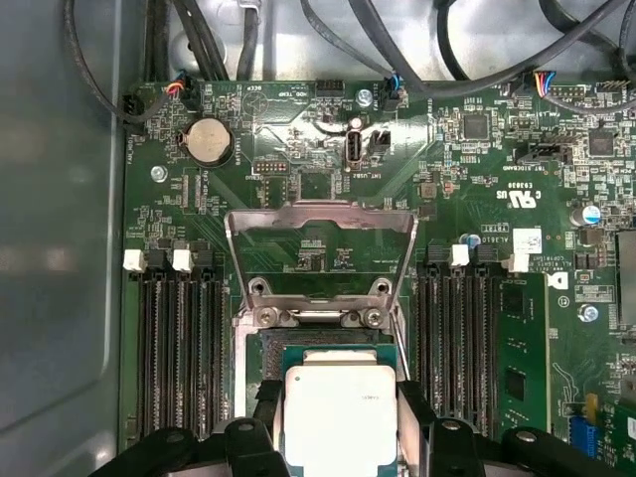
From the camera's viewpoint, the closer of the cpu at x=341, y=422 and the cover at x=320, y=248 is the cpu.
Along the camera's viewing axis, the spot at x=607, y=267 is 17.7 cm out.
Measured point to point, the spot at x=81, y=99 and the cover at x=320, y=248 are 11.4 cm apart.
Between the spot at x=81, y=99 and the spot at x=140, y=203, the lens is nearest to the spot at x=81, y=99.
